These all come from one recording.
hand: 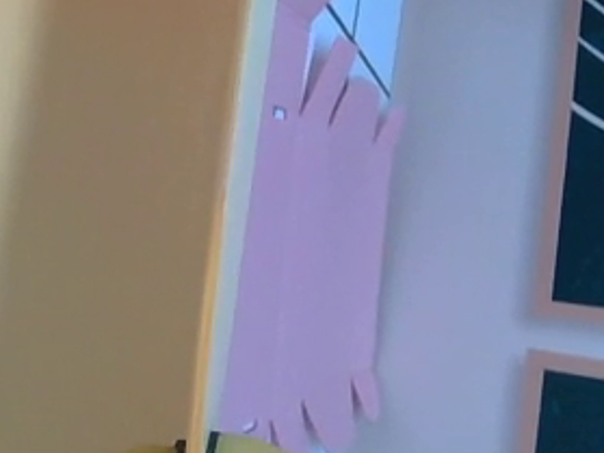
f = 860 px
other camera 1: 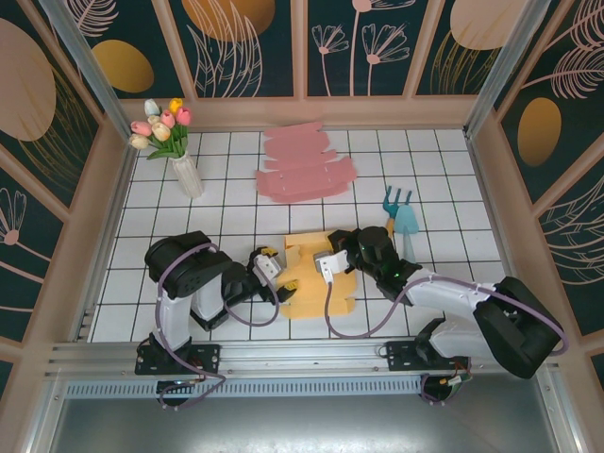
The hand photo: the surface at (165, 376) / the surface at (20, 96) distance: 50 millimetres.
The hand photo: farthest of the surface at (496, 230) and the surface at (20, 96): The surface at (496, 230).
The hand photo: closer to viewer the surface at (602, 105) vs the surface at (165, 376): The surface at (165, 376).
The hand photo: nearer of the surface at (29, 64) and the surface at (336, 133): The surface at (29, 64).
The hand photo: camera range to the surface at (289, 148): 415 millimetres.
